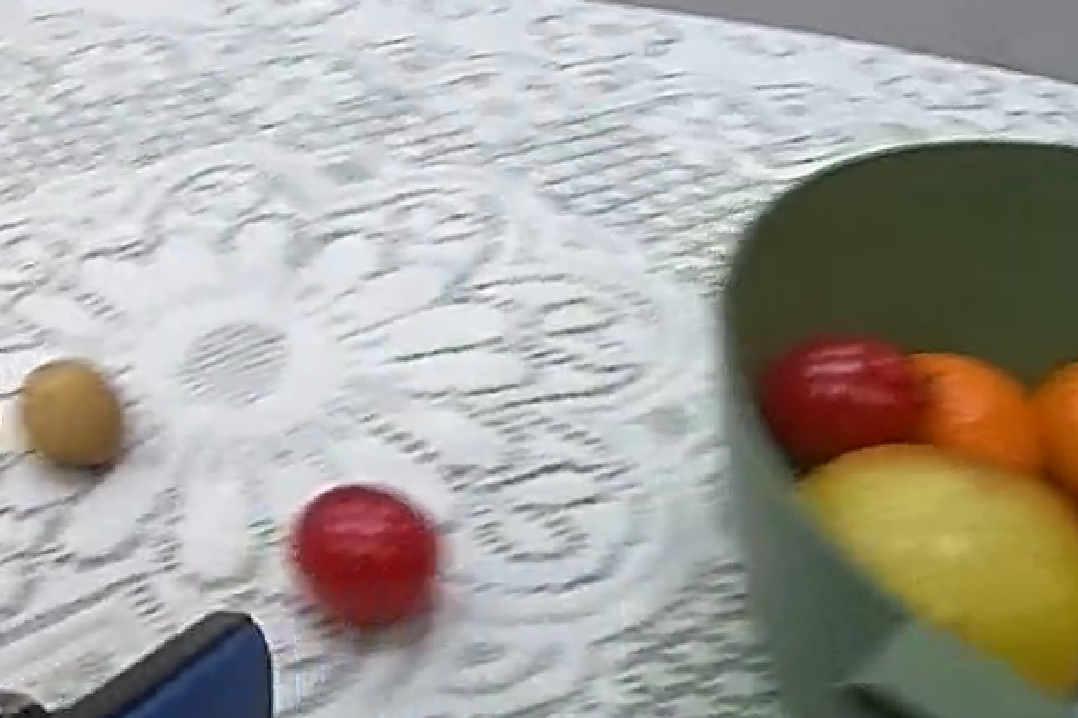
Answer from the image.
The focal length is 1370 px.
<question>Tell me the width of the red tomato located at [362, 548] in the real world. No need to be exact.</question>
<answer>approximately 3 cm</answer>
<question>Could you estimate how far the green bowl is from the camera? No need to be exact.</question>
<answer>approximately 32 cm</answer>
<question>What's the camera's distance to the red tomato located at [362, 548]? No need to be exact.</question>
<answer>approximately 26 cm</answer>
